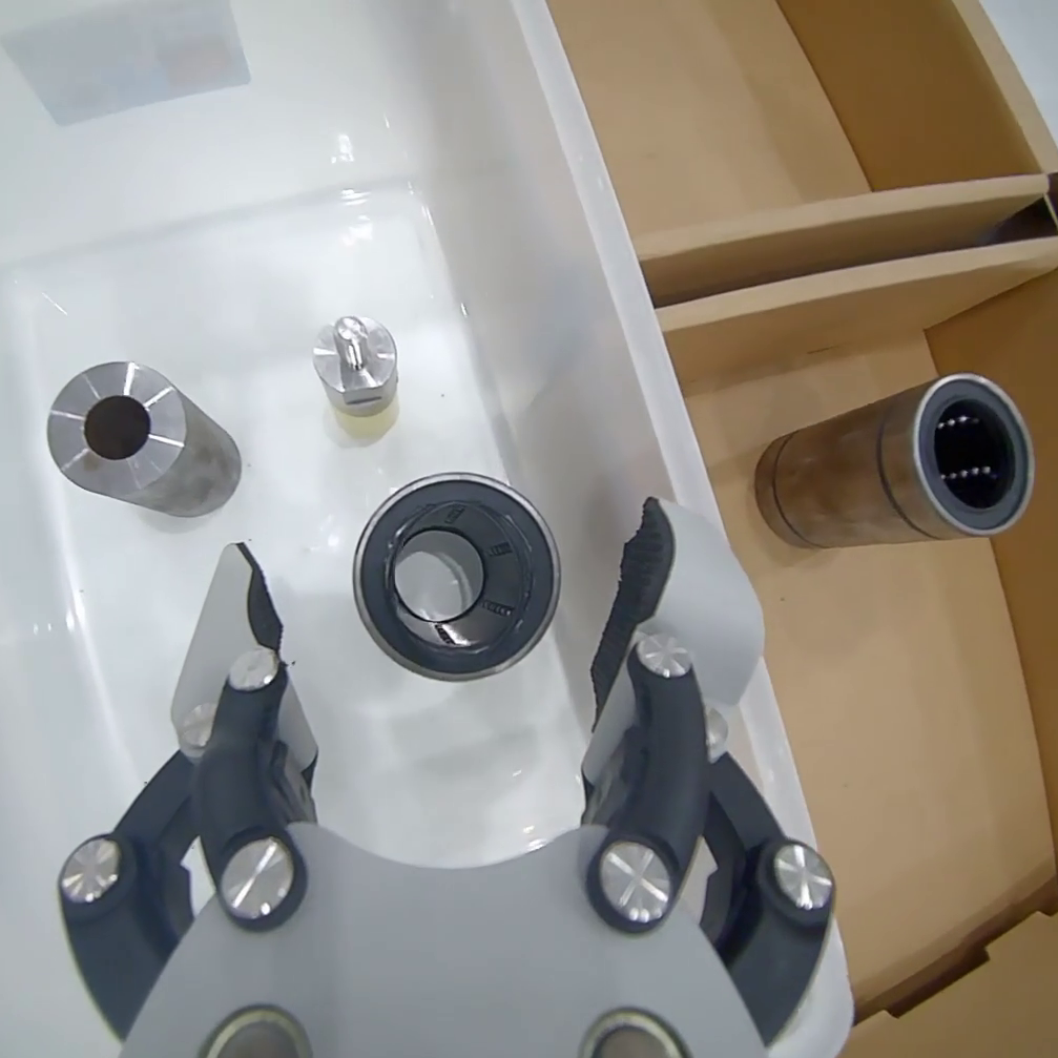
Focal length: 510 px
The true width of the black linear bearing located at (402,620) is 50 millimeters.
The straight-line distance between the steel sleeve located at (143,451) and the small stud located at (353,366) is 62 millimeters.
Out of the small stud located at (353,366) and the black linear bearing located at (402,620), the one further from the camera is the small stud.
The distance from the camera to the steel sleeve located at (143,451) comes out to 136 millimeters.
